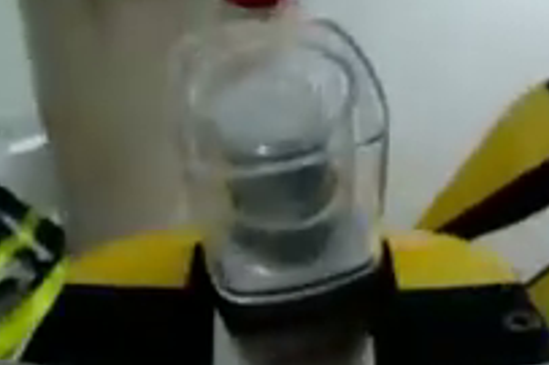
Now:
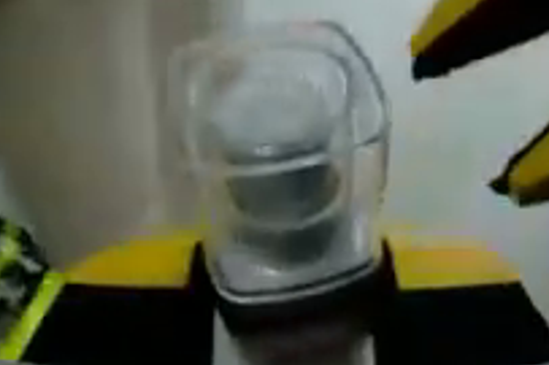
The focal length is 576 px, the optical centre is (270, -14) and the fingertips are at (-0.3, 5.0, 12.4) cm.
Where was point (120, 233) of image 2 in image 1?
[134, 231]
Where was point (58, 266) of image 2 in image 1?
[67, 259]
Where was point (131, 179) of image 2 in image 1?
[166, 181]
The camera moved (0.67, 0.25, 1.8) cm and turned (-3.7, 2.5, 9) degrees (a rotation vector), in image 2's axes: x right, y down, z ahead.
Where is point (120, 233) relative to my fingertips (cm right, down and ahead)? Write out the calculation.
Same point in image 1: (134, 231)
Lens distortion: too large to triangulate
Depth ≈ 13.5 cm
Right of the camera ≈ -3.9 cm
Down from the camera ≈ 6.4 cm
From the fingertips = (right, down, depth) - fingertips = (-3.9, 6.4, 13.5) - (-0.3, 5.0, 12.4) = (-3.6, 1.4, 1.1) cm
Would closing now pinch that exact spot? maybe
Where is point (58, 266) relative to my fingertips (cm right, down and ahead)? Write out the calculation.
Same point in image 1: (67, 259)
Lens distortion: too large to triangulate
Depth ≈ 13.7 cm
Right of the camera ≈ -5.8 cm
Down from the camera ≈ 7.7 cm
From the fingertips = (right, down, depth) - fingertips = (-5.8, 7.7, 13.7) - (-0.3, 5.0, 12.4) = (-5.5, 2.7, 1.3) cm
Would closing now pinch that exact spot? no
